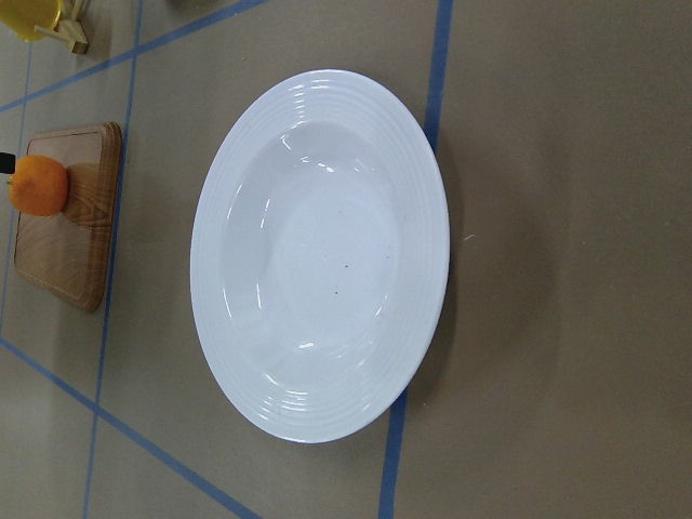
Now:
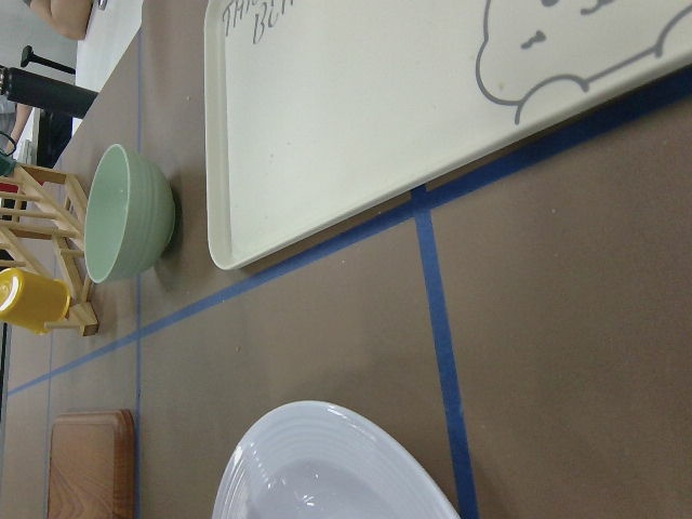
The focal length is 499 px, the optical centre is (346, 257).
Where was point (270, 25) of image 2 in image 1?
out of view
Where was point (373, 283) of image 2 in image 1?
out of view
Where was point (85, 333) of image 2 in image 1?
[75, 50]
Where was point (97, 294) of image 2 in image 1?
[90, 14]
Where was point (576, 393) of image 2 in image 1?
[542, 71]
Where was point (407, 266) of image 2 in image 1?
out of view
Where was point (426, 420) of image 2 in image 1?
[413, 103]
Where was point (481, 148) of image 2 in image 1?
out of view
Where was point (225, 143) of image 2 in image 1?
out of view
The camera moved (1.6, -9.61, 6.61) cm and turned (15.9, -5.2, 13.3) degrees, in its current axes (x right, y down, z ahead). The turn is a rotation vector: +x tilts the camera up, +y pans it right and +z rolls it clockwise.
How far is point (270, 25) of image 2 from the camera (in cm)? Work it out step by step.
In image 1: out of view, so can't triangulate
Estimated depth ≈ 38.6 cm
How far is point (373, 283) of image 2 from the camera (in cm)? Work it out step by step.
In image 1: out of view, so can't triangulate
Estimated depth ≈ 27.7 cm
